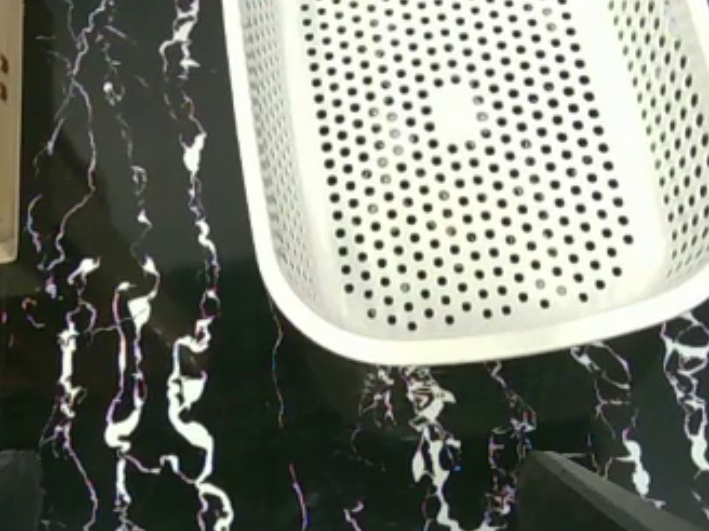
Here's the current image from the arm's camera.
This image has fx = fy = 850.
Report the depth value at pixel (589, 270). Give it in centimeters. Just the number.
48.9
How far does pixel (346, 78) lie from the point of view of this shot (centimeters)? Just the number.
55.7
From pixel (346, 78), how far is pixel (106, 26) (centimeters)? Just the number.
17.7
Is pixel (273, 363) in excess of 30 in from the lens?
no
